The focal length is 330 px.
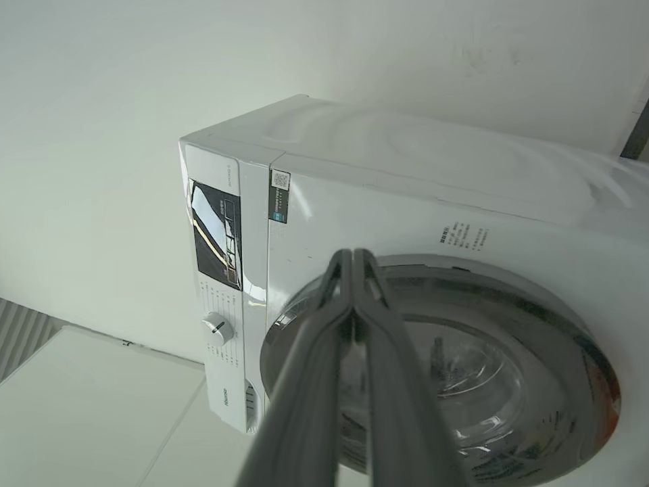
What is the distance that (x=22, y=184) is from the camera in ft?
4.539

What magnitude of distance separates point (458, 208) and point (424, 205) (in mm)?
35

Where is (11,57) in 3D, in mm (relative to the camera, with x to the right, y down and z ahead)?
(-1035, -613, 1105)

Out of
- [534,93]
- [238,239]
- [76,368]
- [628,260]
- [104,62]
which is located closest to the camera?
[628,260]

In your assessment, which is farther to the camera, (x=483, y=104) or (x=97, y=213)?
(x=97, y=213)

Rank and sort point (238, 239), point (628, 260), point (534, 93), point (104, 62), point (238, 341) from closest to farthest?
point (628, 260)
point (238, 239)
point (238, 341)
point (534, 93)
point (104, 62)

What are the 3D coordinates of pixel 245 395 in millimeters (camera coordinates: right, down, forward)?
(-150, 286, 639)

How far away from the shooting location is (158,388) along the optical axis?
145.4cm

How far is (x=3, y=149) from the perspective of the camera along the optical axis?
1.316 m

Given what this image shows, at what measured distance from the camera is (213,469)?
1.178 meters

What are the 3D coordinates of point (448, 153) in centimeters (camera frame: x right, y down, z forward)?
(19.4, -14.2, 51.0)

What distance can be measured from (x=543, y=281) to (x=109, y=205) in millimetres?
1433

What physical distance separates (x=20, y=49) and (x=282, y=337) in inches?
53.28

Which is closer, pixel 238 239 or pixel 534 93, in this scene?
pixel 238 239

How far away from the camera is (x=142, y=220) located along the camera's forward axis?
1.296m

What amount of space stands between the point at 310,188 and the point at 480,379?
0.415 m

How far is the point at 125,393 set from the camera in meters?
1.416

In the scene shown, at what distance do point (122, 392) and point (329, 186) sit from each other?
150.9 cm

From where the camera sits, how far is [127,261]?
1.435 m

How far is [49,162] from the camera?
4.203 ft

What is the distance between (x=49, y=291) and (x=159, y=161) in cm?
110.7

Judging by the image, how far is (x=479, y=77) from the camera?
0.785m

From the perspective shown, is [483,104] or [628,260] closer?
[628,260]
